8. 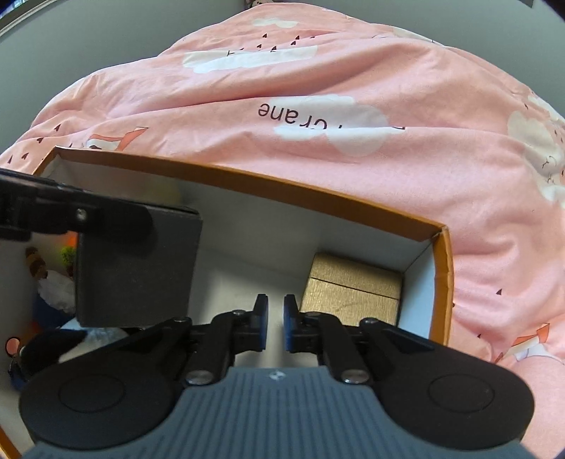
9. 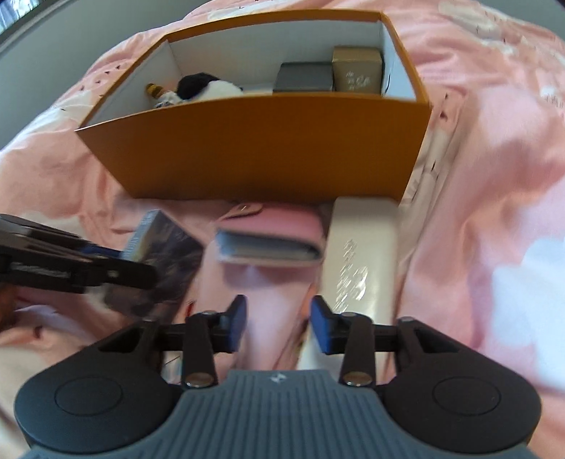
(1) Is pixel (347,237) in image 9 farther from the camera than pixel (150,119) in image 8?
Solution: No
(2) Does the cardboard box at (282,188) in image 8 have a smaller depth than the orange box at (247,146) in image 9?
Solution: Yes
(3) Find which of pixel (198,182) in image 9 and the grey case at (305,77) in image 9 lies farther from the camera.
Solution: The grey case at (305,77) in image 9
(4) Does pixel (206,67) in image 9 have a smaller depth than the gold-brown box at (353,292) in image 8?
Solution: No
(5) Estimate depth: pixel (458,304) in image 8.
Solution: About 18.4 centimetres
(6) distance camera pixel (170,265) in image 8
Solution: About 13.6 centimetres
